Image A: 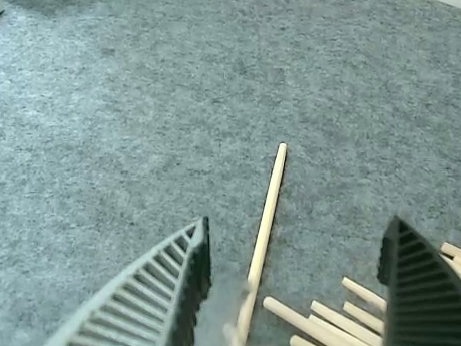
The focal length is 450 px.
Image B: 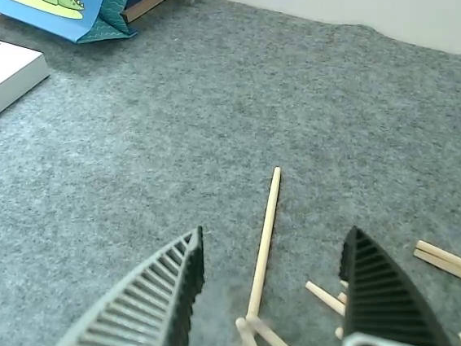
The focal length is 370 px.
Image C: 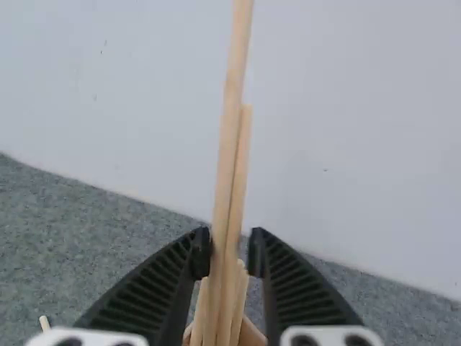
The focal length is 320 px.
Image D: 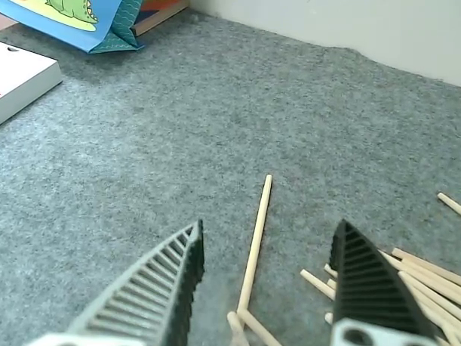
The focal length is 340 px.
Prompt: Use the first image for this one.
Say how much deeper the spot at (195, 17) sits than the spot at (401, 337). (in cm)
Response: 26.6

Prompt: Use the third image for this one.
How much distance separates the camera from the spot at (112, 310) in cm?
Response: 8.2

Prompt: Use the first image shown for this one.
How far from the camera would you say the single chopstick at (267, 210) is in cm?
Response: 23.7

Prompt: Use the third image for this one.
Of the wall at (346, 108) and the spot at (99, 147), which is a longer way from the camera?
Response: spot at (99, 147)

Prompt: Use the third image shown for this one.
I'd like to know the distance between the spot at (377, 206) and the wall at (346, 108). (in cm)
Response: 12.9

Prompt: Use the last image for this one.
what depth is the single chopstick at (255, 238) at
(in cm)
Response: 22.8

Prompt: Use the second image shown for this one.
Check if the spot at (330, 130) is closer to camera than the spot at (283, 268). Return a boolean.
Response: false

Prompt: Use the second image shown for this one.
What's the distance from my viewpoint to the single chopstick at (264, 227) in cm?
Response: 23.0

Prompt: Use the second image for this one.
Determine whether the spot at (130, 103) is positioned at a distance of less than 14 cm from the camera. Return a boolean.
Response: false

